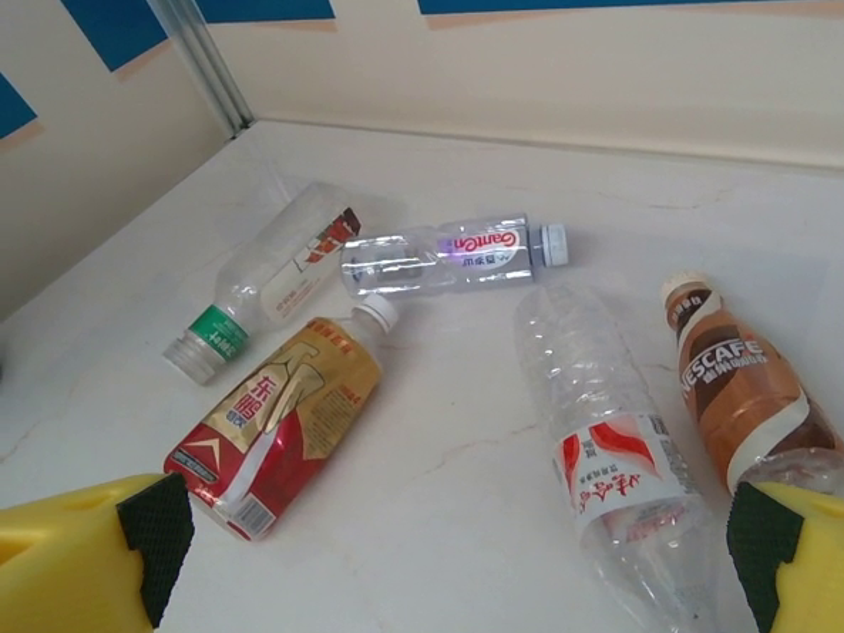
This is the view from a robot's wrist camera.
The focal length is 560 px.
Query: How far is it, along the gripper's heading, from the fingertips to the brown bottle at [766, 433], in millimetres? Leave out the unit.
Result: 139
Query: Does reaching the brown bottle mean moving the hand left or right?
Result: right
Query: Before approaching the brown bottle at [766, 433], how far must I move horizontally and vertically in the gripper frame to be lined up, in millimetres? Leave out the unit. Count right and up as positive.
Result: (145, -99)
